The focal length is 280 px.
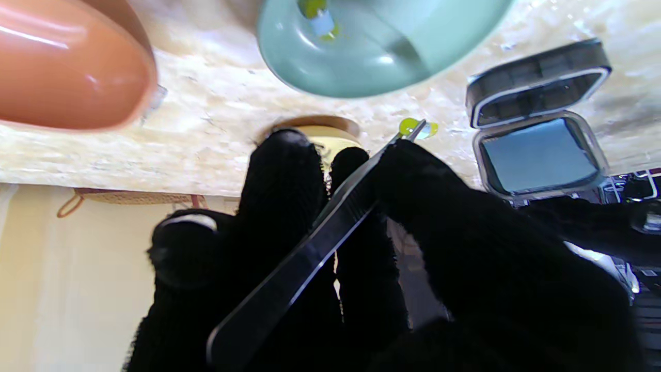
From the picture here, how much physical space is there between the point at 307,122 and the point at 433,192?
17.9cm

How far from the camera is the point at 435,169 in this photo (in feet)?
0.253

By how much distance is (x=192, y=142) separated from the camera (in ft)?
0.848

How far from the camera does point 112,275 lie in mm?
358

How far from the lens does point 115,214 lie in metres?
0.385

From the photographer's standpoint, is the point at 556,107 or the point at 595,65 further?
the point at 556,107

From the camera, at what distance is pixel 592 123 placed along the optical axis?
0.985 ft

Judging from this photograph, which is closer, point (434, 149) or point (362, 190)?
point (362, 190)

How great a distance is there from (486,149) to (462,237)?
8.03 inches

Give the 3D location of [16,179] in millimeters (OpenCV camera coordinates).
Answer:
(-339, -6, 311)

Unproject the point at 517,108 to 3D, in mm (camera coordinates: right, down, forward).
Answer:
(148, -57, 207)

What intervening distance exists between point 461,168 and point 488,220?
0.452 metres

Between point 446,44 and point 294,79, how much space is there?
2.98 inches

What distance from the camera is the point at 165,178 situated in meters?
0.364

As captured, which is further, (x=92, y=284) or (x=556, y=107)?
(x=92, y=284)

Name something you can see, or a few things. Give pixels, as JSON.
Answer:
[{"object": "yellow-blue capsule", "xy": [408, 125]}]

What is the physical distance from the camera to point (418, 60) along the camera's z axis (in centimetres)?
14.6

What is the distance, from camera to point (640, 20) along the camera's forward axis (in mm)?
148
